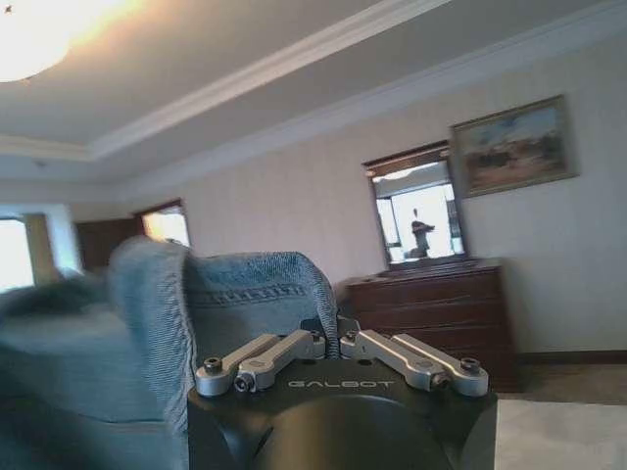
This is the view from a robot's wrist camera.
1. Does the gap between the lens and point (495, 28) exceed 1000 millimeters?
yes
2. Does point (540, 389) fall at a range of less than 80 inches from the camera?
no
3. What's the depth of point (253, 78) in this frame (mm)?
Close to 2826 millimeters.
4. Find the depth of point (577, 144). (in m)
Roughly 2.809 meters from the viewpoint.
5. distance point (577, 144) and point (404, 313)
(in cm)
~180.1 centimeters
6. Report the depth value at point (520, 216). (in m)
I'd estimate 3.015 meters.
